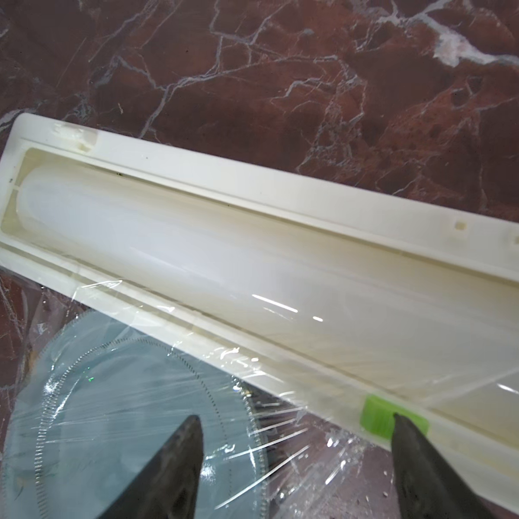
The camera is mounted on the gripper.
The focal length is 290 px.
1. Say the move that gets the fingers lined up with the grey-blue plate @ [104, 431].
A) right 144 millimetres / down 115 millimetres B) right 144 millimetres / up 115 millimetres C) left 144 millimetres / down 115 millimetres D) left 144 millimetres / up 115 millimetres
C
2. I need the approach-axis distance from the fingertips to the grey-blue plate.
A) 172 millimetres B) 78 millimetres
B
